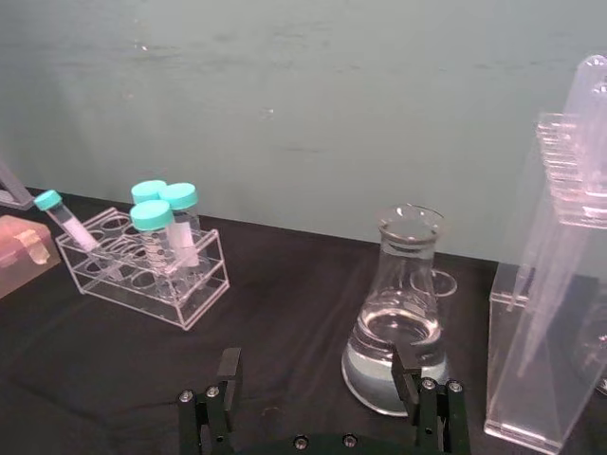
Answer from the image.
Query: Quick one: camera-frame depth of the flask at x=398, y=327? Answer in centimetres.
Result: 25.0cm
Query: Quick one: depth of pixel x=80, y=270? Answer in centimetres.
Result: 45.1cm
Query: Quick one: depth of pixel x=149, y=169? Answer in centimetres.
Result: 107.1cm
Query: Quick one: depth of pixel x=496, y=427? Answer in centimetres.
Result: 26.2cm
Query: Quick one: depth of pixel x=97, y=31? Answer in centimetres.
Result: 89.0cm
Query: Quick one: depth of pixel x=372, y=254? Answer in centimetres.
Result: 46.2cm
